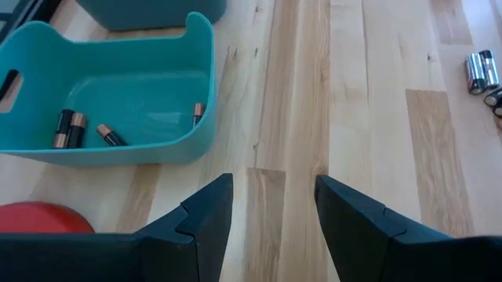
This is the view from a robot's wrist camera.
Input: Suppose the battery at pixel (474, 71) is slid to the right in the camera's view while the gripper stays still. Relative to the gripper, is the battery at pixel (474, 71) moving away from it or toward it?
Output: away from it
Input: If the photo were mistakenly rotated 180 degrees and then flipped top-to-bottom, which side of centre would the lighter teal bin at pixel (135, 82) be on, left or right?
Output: right
